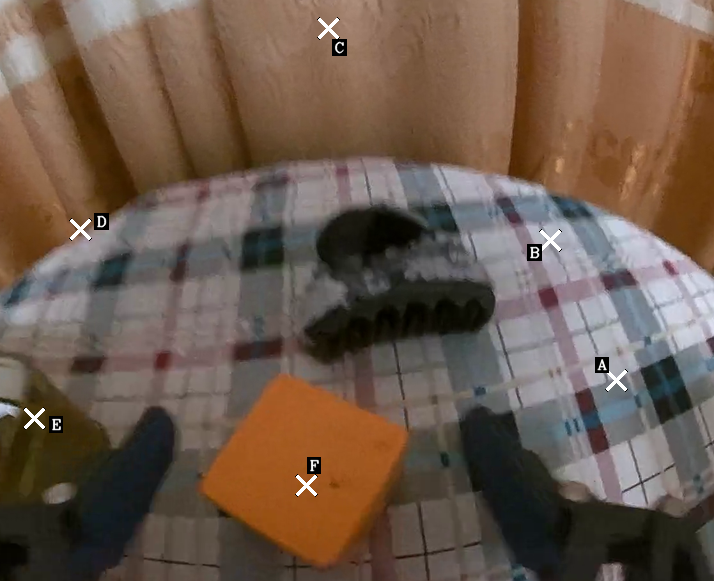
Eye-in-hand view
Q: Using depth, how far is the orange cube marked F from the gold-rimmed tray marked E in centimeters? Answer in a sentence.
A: The straight-line distance between the orange cube marked F and the gold-rimmed tray marked E is 8.3 centimetres.
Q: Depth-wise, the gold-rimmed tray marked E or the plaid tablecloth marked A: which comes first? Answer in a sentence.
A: Comparing the gold-rimmed tray marked E with the plaid tablecloth marked A, the nearer to the camera is the gold-rimmed tray.
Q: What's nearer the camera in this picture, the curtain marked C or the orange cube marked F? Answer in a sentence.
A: The nearer to the camera, of the curtain marked C and the orange cube marked F, is the orange cube.
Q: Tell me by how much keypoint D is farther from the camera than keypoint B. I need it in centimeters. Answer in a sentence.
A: The difference in camera distance, keypoint D minus keypoint B, is 10.5 centimetres.
